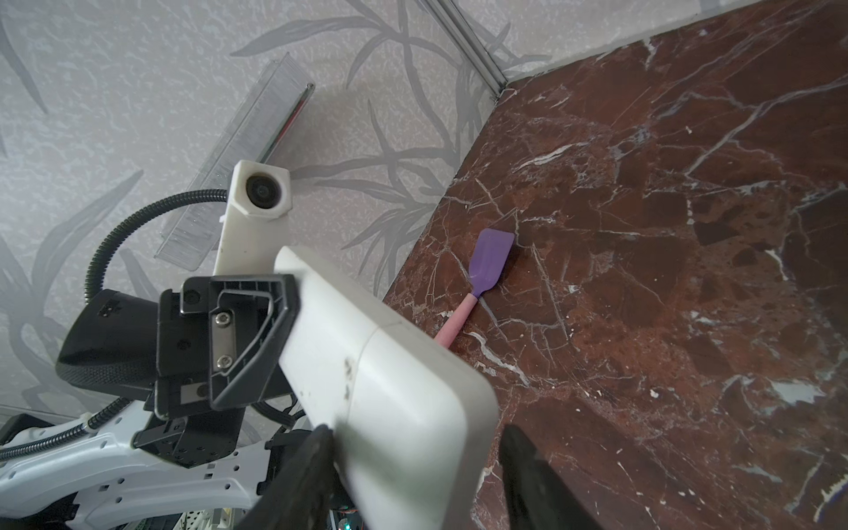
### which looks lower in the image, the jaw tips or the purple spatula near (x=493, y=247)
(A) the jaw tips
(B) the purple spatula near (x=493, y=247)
(A)

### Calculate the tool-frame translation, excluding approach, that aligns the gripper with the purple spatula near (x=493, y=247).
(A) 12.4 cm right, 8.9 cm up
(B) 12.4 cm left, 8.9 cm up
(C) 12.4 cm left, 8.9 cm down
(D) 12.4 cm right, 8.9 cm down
(D)

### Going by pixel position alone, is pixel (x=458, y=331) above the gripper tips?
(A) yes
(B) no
(A)

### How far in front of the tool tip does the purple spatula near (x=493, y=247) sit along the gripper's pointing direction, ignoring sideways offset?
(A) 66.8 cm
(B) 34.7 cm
(B)

